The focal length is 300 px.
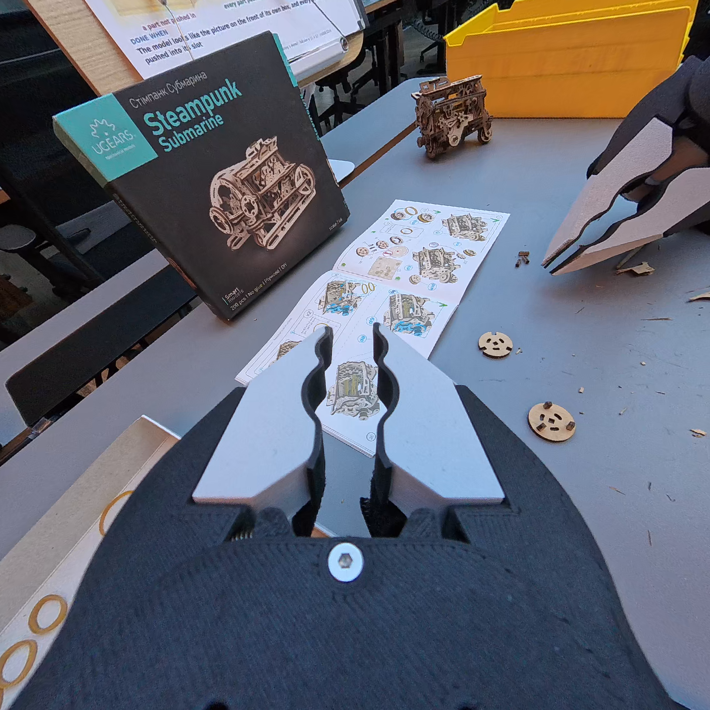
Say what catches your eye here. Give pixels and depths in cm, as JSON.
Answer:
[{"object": "yellow plastic bin", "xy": [568, 65], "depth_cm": 39.8}, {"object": "grey table", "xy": [576, 384], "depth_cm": 20.5}]

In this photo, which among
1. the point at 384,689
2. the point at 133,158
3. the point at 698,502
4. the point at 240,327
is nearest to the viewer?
the point at 384,689

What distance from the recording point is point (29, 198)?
0.781 metres

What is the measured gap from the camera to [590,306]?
240 millimetres

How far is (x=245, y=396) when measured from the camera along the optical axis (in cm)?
9.1

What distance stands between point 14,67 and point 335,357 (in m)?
1.057

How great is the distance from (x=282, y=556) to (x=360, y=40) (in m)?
0.553

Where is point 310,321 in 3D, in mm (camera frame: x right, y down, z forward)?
(-42, -32, 283)

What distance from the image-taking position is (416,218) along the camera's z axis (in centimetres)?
35.8

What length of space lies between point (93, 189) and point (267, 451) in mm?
1249

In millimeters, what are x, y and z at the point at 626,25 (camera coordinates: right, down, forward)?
(317, -385, 348)

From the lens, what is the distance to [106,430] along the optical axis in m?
0.254

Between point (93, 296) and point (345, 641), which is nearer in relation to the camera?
point (345, 641)

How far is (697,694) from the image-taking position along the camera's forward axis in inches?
4.74

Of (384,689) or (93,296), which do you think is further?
(93,296)

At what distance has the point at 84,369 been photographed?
0.305m

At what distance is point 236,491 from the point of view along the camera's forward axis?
0.214 ft

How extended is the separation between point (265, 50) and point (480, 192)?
26.5 centimetres
